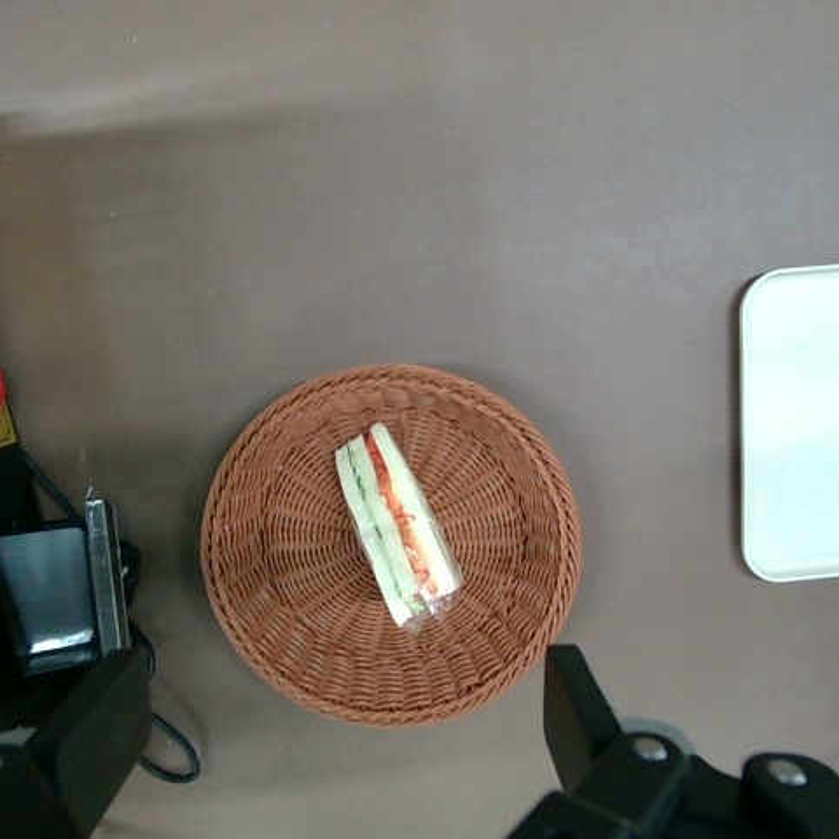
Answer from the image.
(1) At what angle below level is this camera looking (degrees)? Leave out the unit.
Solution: 81
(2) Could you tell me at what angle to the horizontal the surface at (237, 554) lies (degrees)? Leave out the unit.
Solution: 57
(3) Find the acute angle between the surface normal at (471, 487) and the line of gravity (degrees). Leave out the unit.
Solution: 3
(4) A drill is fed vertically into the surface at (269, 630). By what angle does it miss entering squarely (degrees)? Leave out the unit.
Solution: 56
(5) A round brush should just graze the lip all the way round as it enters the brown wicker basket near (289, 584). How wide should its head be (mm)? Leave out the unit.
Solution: 276
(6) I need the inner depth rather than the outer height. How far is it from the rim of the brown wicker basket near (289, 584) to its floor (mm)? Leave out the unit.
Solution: 45
